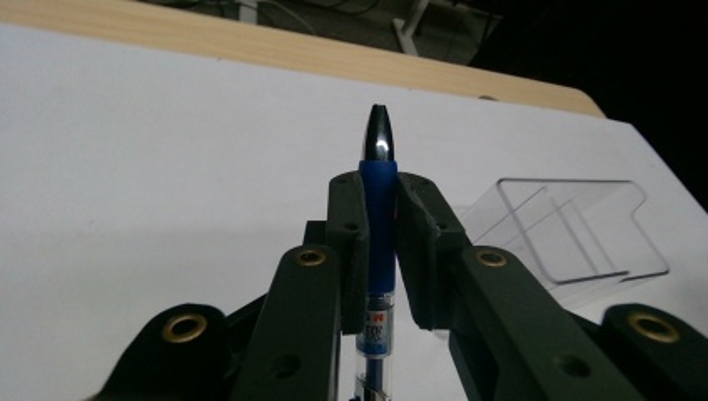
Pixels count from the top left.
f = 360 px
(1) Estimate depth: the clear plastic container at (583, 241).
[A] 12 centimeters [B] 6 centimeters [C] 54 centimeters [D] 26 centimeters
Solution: [D] 26 centimeters
